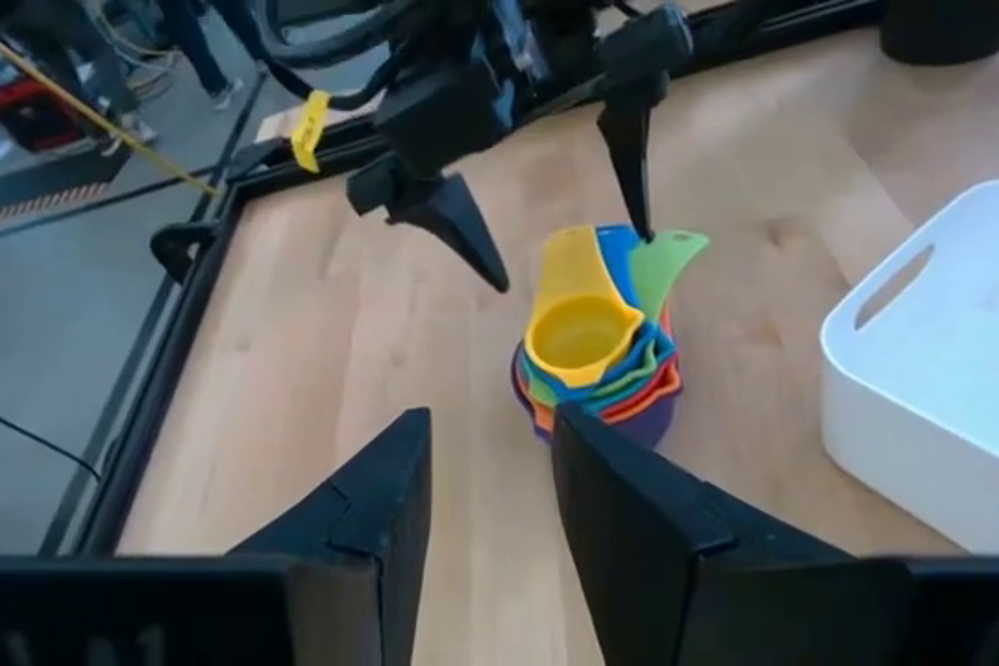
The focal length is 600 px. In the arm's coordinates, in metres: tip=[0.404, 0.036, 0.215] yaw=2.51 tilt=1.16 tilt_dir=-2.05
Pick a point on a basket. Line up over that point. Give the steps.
Basket: at (933, 370)
Spot straight below the gripper: below the picture
Offset right in the picture ≈ 0.179 m
Offset up in the picture ≈ 0.132 m
Picture right, in the arm's axes = (cos(yaw), sin(yaw)) = (cos(2.51), sin(2.51)) = (-0.807, 0.590)
Picture up, in the arm's axes = (-sin(yaw), cos(yaw)) = (-0.590, -0.807)
Move = offset right × picture right + offset up × picture up = 0.179 × (-0.807, 0.590) + 0.132 × (-0.590, -0.807) = (-0.222, -0.001) m
New position = tip + move = (0.404, 0.036) + (-0.222, -0.001) = (0.182, 0.035) m
Length of the move = √((-0.222)² + (-0.001)²) = 0.222 m
Lined up before the move (within 0.02 m)? 0.222 ≥ 0.02, so no
